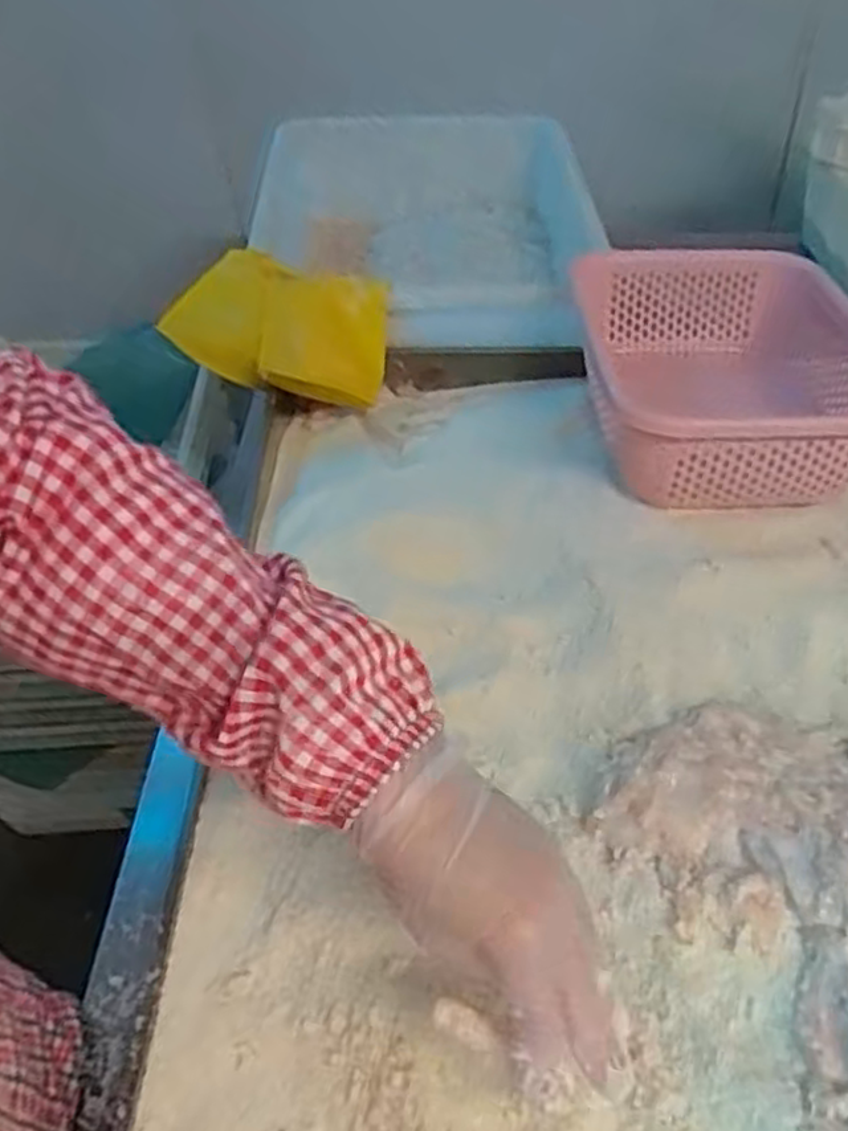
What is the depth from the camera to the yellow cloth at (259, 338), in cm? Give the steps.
Edge pixels: (158, 319), (384, 375)
Physical size across the view ~ 20.0 cm
Size in the image = sqrt((384 - 158)**2 + (375 - 319)**2) = 233 px
Focal length ~ 870 px
Distance from the camera = focal length * physical size / size in the image = 870 * 20.0 / 233 = 74.7 cm
